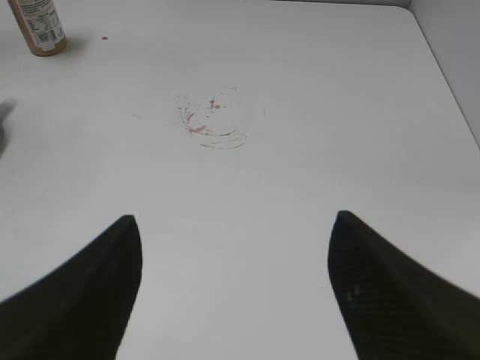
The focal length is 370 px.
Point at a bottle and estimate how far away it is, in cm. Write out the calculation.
Location: (35, 15)
Edge pixels: (21, 31), (57, 16)
Size in pixels = sqrt((57 - 21)^2 + (31 - 16)^2) = 39 px
Real size: about 5.0 cm
Distance from the camera = focal length * real size / size in pixels = 370 * 5.0 / 39 = 47.4 cm
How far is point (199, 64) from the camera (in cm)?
50.7
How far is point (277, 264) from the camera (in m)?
0.330
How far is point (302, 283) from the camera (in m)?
0.321
